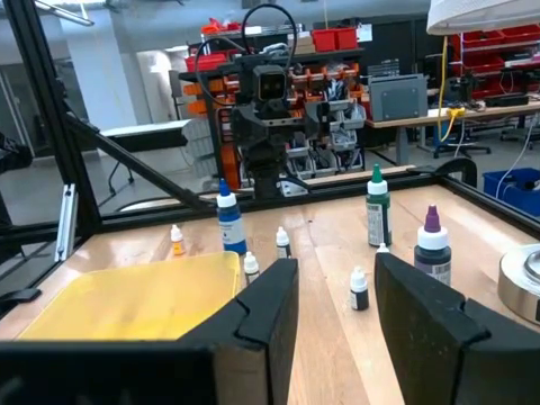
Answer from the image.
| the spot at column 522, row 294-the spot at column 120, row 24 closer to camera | spot at column 522, row 294 |
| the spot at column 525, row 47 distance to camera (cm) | 350 |
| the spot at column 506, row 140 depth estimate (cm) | 370 |
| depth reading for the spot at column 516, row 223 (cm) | 51 |
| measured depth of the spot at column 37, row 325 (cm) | 35 |
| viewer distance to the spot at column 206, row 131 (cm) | 284 |
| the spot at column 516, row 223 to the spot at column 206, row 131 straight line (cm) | 255 |
